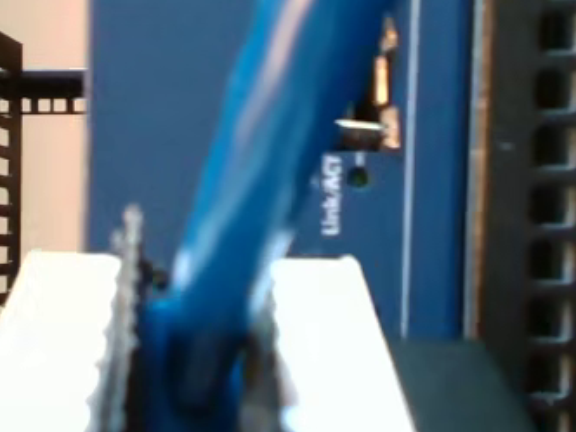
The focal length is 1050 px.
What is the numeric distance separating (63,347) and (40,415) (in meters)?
0.011

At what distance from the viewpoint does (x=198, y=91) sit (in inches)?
5.03

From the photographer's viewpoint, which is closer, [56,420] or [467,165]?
[56,420]

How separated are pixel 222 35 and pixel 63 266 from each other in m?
0.039

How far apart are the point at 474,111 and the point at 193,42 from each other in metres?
0.034

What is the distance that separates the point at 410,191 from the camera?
12.4 cm

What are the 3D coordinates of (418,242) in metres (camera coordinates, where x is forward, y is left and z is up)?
(0.124, -0.015, -0.003)

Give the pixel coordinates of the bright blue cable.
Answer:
(299, 106)

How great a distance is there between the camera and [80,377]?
3.31 inches

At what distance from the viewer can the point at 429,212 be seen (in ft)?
0.406

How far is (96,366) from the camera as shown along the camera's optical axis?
3.38 inches

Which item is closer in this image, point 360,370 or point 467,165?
point 360,370

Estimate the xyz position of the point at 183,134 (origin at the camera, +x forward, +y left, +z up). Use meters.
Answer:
(0.127, 0.013, 0.010)

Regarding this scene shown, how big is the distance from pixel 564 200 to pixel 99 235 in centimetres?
5.3

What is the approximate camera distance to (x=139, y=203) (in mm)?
126

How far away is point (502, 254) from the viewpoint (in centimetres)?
11.0

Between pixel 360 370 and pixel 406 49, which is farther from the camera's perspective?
pixel 406 49

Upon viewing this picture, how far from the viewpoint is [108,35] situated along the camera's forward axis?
0.420 feet
